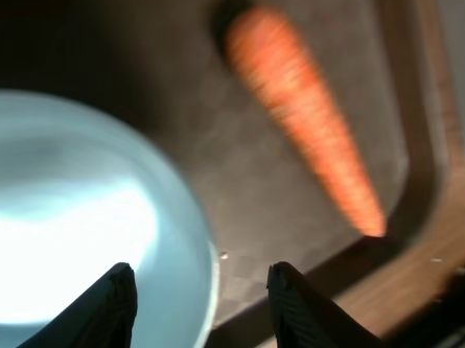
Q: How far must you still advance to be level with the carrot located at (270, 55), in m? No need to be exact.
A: 0.06 m
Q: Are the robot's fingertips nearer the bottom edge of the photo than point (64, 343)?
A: no
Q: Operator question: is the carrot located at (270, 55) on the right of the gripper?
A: yes
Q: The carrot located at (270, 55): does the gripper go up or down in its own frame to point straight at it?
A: up
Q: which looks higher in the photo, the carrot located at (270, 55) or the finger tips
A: the carrot located at (270, 55)
